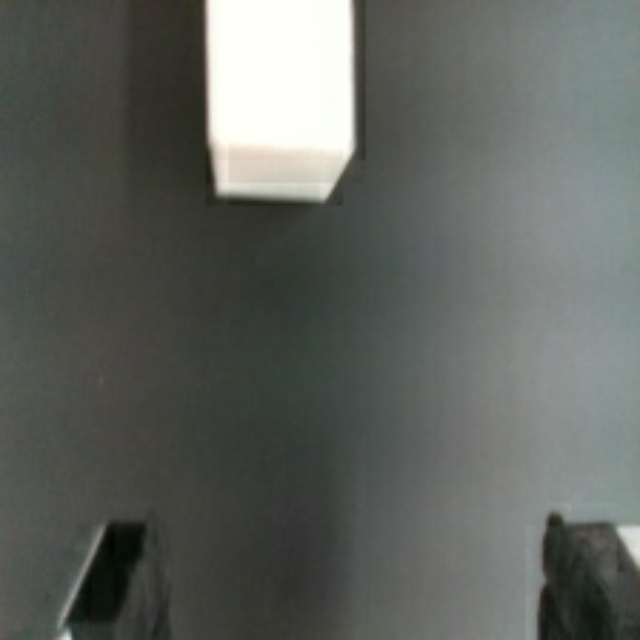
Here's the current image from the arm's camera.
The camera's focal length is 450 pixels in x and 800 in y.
If I'm looking through this camera, how far away is the spot at pixel 327,75 (inches)?
=> 4.0 in
What's the distance between the spot at pixel 27,235 and the spot at pixel 367,475 (inches)?
=> 3.9 in
What is the distance between the camera and the spot at pixel 384,270 (inches)?
=> 5.3 in
What distance separates the spot at pixel 27,235 from the camera (inches)?
=> 4.6 in
What's the camera depth reading for the spot at pixel 324,544 (inches)?
=> 5.1 in
From the spot at pixel 604,290, how far is the spot at pixel 384,270 (inches)?
=> 2.9 in
Is the spot at pixel 604,290 nearer than 3 in to the camera or not?
=> no
What is the Euclidean distance between the spot at pixel 364,212 and the spot at pixel 327,75 (inches)?
=> 1.4 in
